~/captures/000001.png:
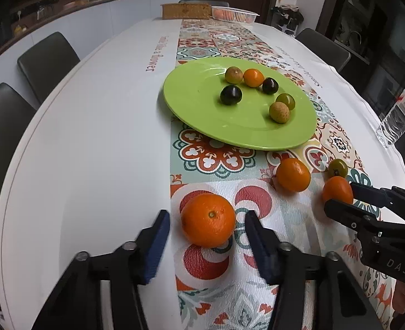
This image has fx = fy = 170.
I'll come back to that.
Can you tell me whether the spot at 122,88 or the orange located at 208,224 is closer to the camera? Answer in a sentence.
It's the orange located at 208,224.

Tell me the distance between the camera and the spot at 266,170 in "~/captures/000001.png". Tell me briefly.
16.4 centimeters.

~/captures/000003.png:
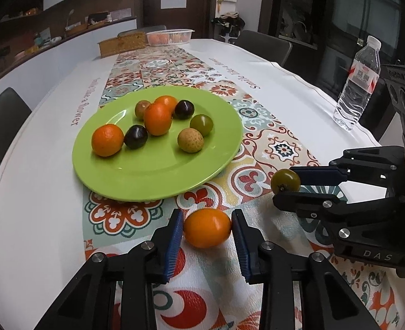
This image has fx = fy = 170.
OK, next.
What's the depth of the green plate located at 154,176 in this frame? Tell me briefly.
Somewhere near 15.5 centimeters.

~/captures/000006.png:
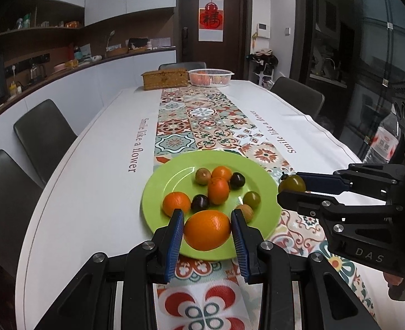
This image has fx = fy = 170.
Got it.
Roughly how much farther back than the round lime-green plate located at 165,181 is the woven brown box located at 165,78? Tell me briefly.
54.7 centimeters, approximately.

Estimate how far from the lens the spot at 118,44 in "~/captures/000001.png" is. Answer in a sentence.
It's roughly 38.5 centimeters from the lens.

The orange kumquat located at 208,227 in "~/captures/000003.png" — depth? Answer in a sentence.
That's 10.6 centimeters.

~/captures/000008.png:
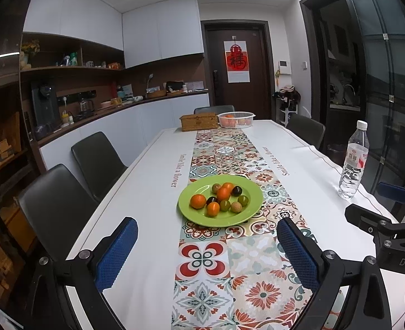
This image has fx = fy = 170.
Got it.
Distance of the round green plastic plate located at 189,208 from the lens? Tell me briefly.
Around 40.9 centimeters.

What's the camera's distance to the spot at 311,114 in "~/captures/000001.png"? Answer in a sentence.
The spot at 311,114 in "~/captures/000001.png" sits about 19.6 centimeters away.

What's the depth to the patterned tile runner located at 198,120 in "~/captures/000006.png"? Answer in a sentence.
It's 50.8 centimeters away.

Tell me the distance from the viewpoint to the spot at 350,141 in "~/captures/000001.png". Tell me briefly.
Close to 20.8 centimeters.

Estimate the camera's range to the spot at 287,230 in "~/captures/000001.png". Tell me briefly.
Roughly 13.1 centimeters.

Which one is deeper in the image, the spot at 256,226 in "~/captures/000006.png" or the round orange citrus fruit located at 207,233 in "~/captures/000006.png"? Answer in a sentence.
My answer is the spot at 256,226 in "~/captures/000006.png".

